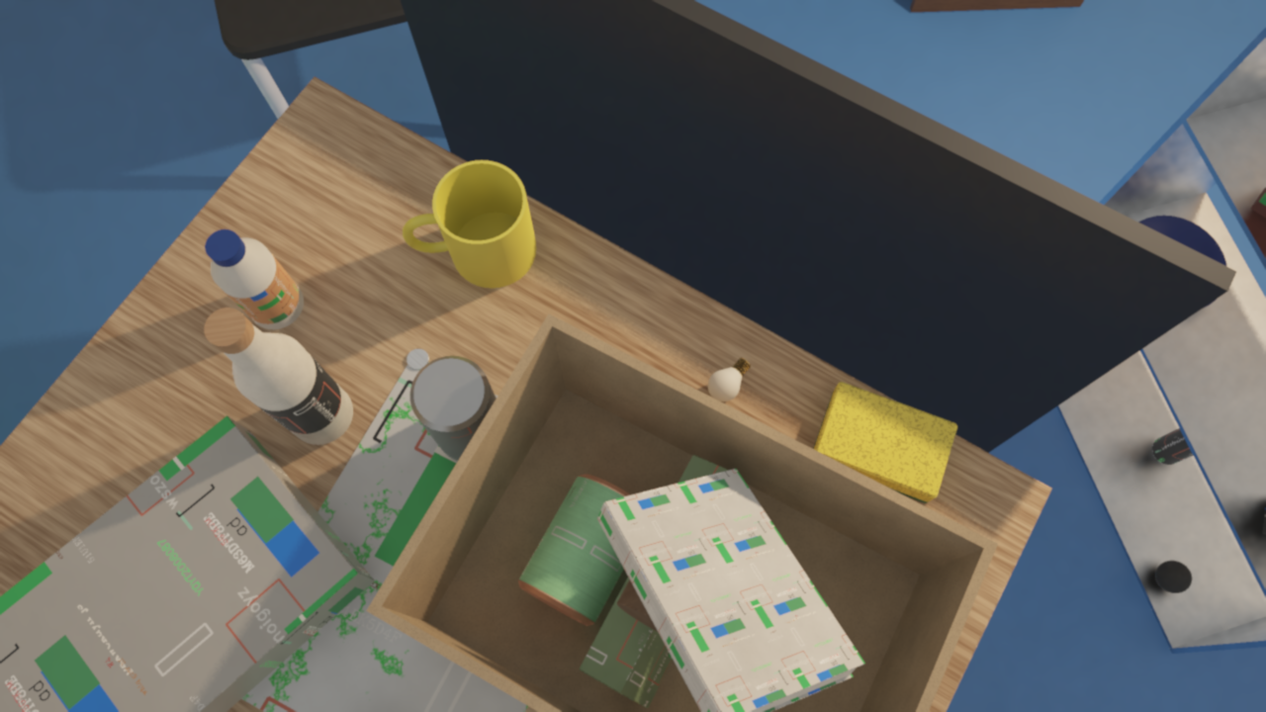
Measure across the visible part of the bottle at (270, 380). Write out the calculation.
True span ≈ 5.7 cm
Edge pixels: (251, 400), (303, 348)
Span in the image = √((303 - 251)² + (400 - 348)²) = 74 px
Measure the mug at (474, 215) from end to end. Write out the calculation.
True span ≈ 11.1 cm
Edge pixels: (434, 192), (535, 252)
Span in the image = √((535 - 434)² + (252 - 192)²) = 117 px
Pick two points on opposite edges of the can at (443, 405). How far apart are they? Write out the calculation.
True span ≈ 6.8 cm
Edge pixels: (428, 432), (471, 361)
Span in the image = √((471 - 428)² + (432 - 361)²) = 83 px
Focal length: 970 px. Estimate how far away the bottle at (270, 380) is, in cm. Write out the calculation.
Depth = focal length · true span / span in the image = 970 · 5.7 / 74 = 74.7 cm
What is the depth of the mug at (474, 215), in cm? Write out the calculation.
Depth = focal length · true span / span in the image = 970 · 11.1 / 117 = 92.0 cm
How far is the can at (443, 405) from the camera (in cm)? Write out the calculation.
Depth = focal length · true span / span in the image = 970 · 6.8 / 83 = 79.5 cm
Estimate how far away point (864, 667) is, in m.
0.841
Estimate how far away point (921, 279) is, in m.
1.021
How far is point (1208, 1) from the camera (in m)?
2.148
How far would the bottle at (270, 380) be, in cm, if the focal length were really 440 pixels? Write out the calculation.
Depth = focal length · true span / span in the image = 440 · 5.7 / 74 = 33.9 cm
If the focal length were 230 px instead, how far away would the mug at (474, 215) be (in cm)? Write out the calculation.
Depth = focal length · true span / span in the image = 230 · 11.1 / 117 = 21.8 cm
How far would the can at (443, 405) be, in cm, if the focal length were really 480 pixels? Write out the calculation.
Depth = focal length · true span / span in the image = 480 · 6.8 / 83 = 39.3 cm
